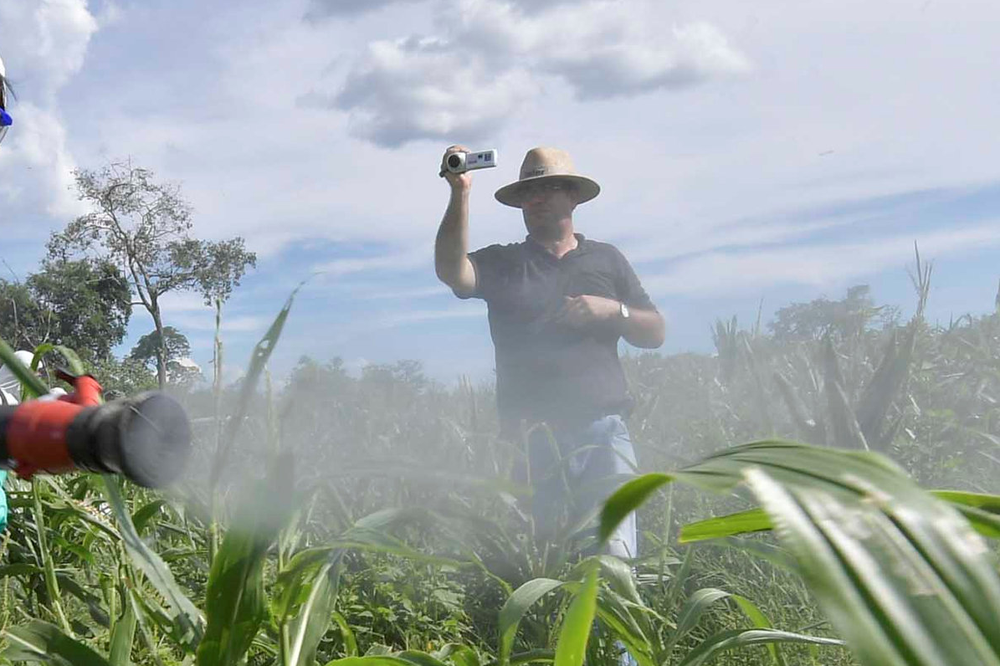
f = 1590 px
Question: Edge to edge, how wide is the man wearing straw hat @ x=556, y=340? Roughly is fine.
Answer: 0.5 m

